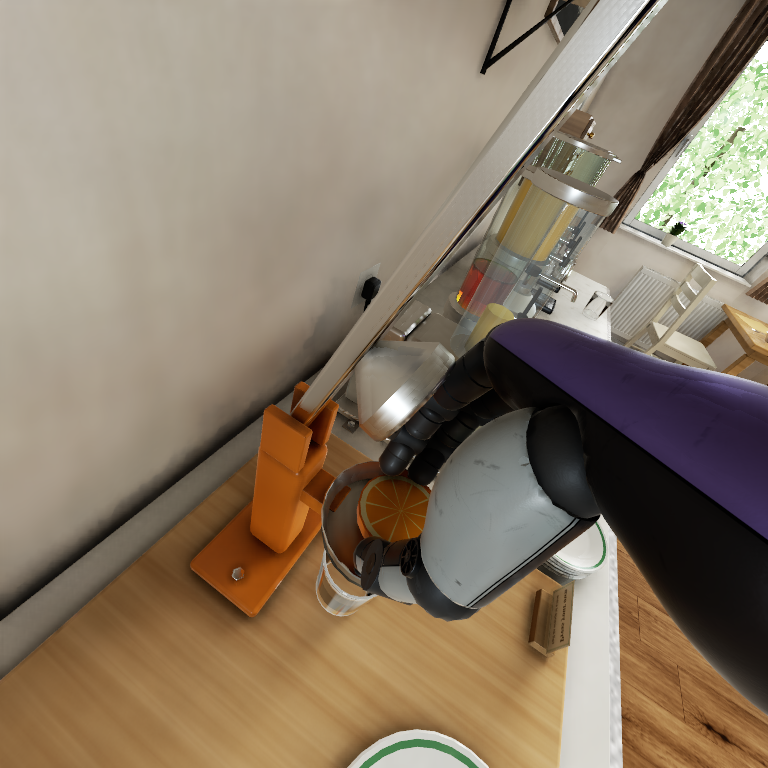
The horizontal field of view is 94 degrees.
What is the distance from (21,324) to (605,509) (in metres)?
0.340

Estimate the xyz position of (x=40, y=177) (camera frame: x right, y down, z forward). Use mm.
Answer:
(-198, -119, 206)

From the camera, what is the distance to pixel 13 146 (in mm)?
190

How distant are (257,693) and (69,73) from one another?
1.578 feet

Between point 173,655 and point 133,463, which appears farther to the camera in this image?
point 133,463

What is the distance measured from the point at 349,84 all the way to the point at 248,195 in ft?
0.565

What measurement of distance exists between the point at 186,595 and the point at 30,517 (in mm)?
159

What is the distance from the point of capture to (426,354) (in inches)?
7.76

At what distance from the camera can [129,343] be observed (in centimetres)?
31.6

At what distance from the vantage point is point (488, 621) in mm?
440

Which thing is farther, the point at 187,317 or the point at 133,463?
the point at 133,463

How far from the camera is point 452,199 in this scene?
0.480ft

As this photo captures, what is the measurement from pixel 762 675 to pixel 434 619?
1.375 feet

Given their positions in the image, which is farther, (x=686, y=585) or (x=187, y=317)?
(x=187, y=317)

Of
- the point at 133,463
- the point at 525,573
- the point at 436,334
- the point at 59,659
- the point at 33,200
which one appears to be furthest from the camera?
the point at 436,334

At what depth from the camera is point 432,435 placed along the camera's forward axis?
31.2 cm

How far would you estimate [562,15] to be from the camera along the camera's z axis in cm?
86.4

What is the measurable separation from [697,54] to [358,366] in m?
3.797

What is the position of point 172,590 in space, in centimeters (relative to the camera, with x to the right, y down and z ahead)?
(-21.9, 21.4, 36.9)

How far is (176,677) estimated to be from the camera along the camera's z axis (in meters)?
0.325

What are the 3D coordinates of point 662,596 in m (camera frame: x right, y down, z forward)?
(0.065, 0.050, 0.084)

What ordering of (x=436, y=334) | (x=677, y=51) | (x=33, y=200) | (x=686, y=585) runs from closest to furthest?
(x=686, y=585) < (x=33, y=200) < (x=436, y=334) < (x=677, y=51)

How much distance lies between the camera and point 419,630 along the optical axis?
0.410 meters
